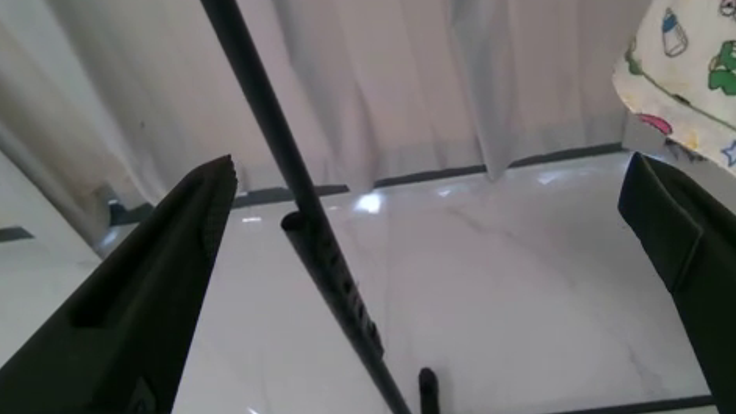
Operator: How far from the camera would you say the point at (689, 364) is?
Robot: 98 cm
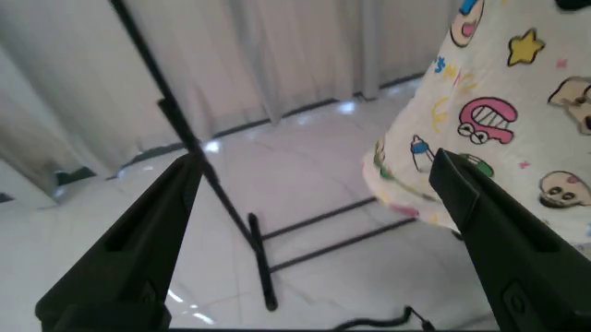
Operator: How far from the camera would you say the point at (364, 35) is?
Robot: 141 cm
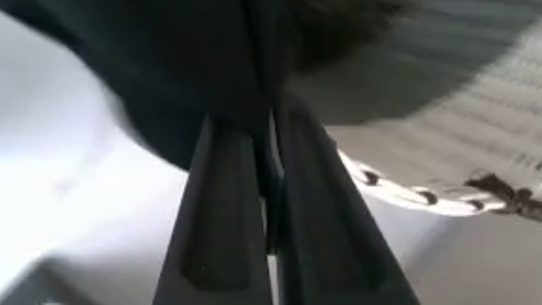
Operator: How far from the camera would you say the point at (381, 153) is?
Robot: 42 cm
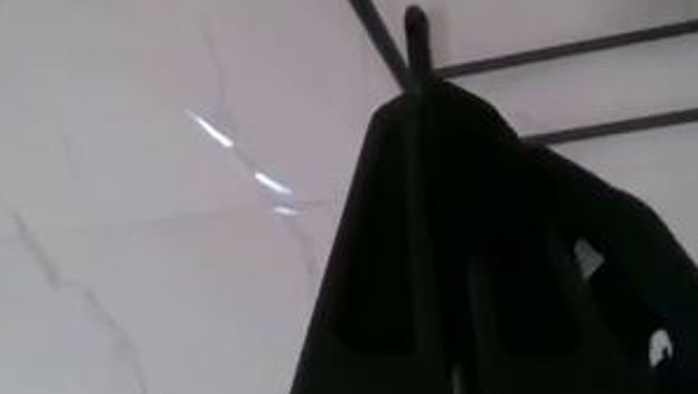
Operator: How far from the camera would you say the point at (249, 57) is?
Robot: 135 cm
